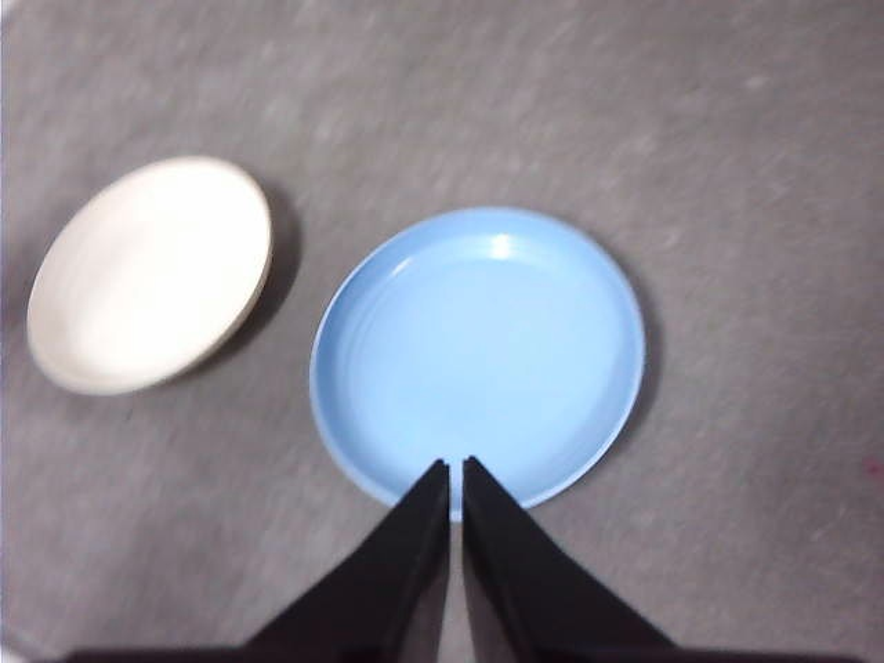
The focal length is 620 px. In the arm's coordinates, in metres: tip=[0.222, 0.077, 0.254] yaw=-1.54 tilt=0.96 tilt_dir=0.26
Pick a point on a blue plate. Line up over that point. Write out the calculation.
Blue plate: pixel (484, 337)
Where the gripper would land: (590, 621)
Offset right in the picture ≈ -0.046 m
Offset up in the picture ≈ 0.160 m
Picture right, in the arm's axes = (cos(yaw), sin(yaw)) = (cos(-1.54), sin(-1.54)) = (0.031, -1.000)
Picture up, in the arm's axes = (-sin(yaw), cos(yaw)) = (1.000, 0.031)
Move = offset right × picture right + offset up × picture up = -0.046 × (0.031, -1.000) + 0.160 × (1.000, 0.031) = (0.159, 0.051) m
Target = tip + move = (0.222, 0.077) + (0.159, 0.051) = (0.381, 0.128) m
Distance to move = √(0.159² + 0.051²) = 0.167 m
Lined up to begin with (within 0.02 m)? 0.167 ≥ 0.02, so no
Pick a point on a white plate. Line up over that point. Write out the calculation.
White plate: pixel (155, 272)
Where the gripper would land: (590, 621)
Offset right in the picture ≈ -0.298 m
Offset up in the picture ≈ 0.247 m
Picture right, in the arm's axes = (cos(yaw), sin(yaw)) = (cos(-1.54), sin(-1.54)) = (0.031, -1.000)
Picture up, in the arm's axes = (-sin(yaw), cos(yaw)) = (1.000, 0.031)
Move = offset right × picture right + offset up × picture up = -0.298 × (0.031, -1.000) + 0.247 × (1.000, 0.031) = (0.238, 0.306) m
Target = tip + move = (0.222, 0.077) + (0.238, 0.306) = (0.460, 0.383) m
Distance to move = √(0.238² + 0.306²) = 0.388 m
Lined up to begin with (within 0.02 m)? 0.388 ≥ 0.02, so no
